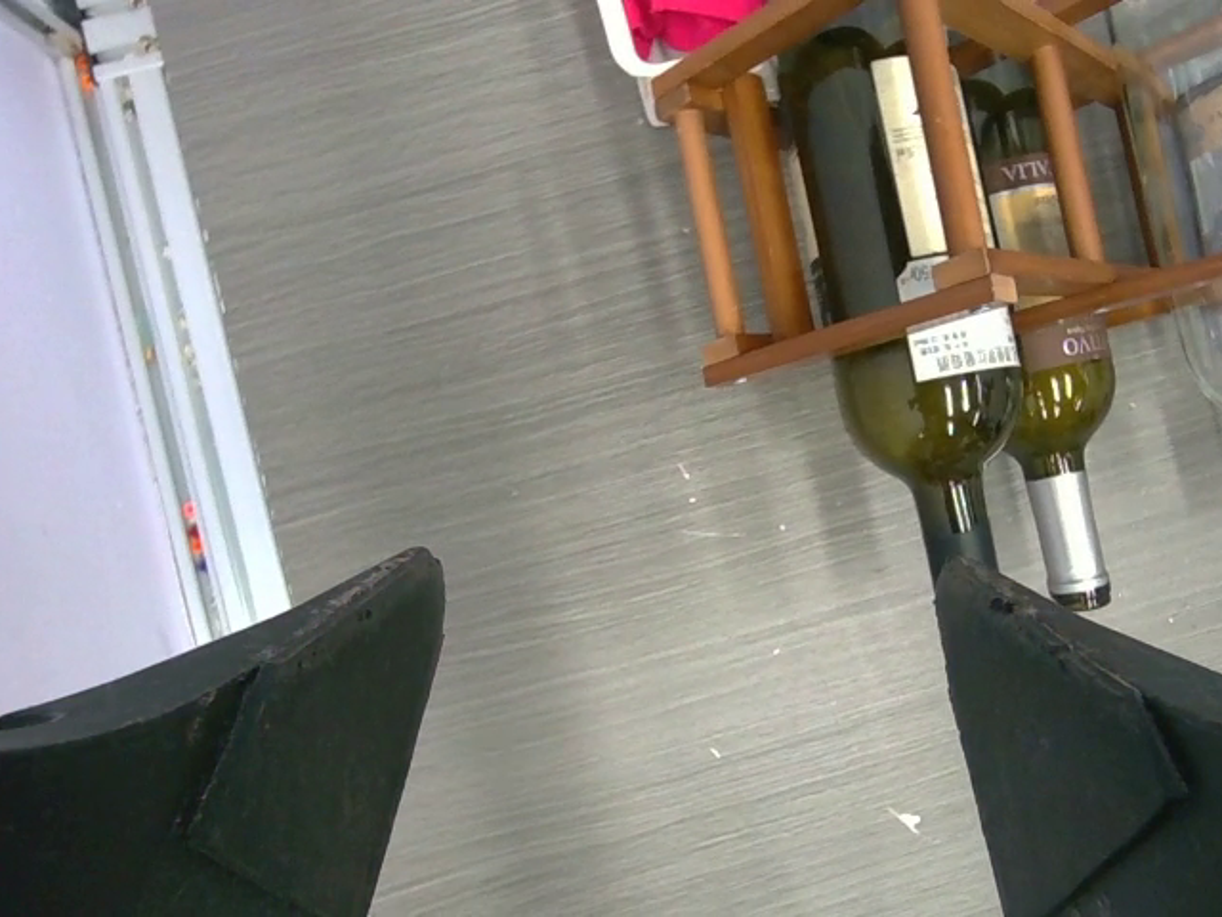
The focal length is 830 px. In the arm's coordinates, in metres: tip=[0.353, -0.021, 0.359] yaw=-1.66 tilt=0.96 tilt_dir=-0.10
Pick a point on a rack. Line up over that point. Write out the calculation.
Rack: pixel (715, 113)
Spot straight below the gripper: (690, 542)
Offset right in the image ~ 0.011 m
Offset up in the image ~ 0.178 m
Image right, in the arm's axes = (cos(yaw), sin(yaw)) = (cos(-1.66), sin(-1.66)) = (-0.089, -0.996)
Image up, in the arm's axes = (-sin(yaw), cos(yaw)) = (0.996, -0.089)
Move = offset right * image right + offset up * image up = 0.011 * (-0.089, -0.996) + 0.178 * (0.996, -0.089) = (0.176, -0.027) m
New position = tip + move = (0.353, -0.021) + (0.176, -0.027) = (0.529, -0.048) m
Distance to move = sqrt(0.176**2 + (-0.027)**2) = 0.178 m
Already lined up (within 0.02 m)? 0.178 >= 0.02, so no
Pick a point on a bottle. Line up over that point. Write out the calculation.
Bottle: pixel (1068, 381)
Spot straight below the gripper: (690, 542)
Offset right in the image ~ 0.180 m
Offset up in the image ~ 0.076 m
Image right, in the arm's axes = (cos(yaw), sin(yaw)) = (cos(-1.66), sin(-1.66)) = (-0.089, -0.996)
Image up, in the arm's axes = (-sin(yaw), cos(yaw)) = (0.996, -0.089)
Move = offset right * image right + offset up * image up = 0.180 * (-0.089, -0.996) + 0.076 * (0.996, -0.089) = (0.060, -0.186) m
New position = tip + move = (0.353, -0.021) + (0.060, -0.186) = (0.413, -0.207) m
Distance to move = sqrt(0.060**2 + (-0.186)**2) = 0.195 m
Already lined up (within 0.02 m)? 0.195 >= 0.02, so no
